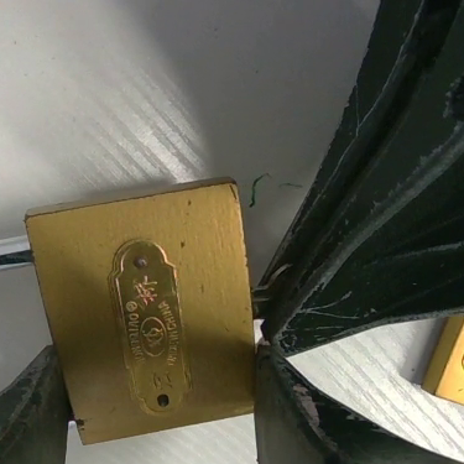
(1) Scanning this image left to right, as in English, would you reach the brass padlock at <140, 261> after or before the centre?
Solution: before
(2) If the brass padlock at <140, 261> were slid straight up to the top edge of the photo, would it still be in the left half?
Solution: yes
